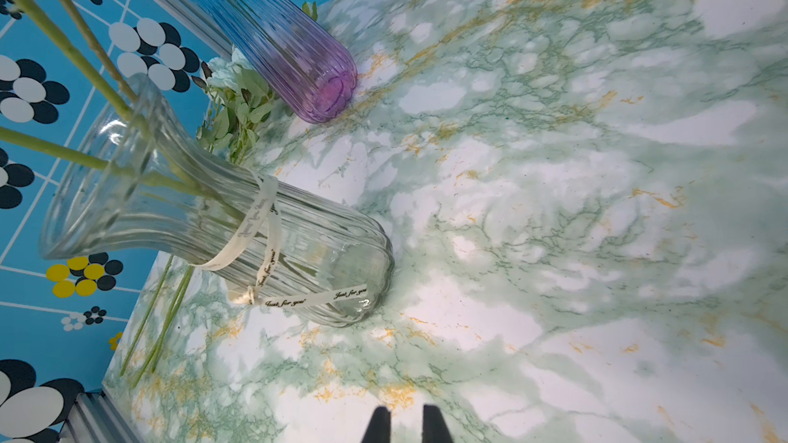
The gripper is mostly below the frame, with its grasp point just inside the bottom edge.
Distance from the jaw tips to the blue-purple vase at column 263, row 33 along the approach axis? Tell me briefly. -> 357 mm in the pointing direction.
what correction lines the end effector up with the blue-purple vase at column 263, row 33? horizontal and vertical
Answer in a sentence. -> Shift it 151 mm left and 112 mm up.
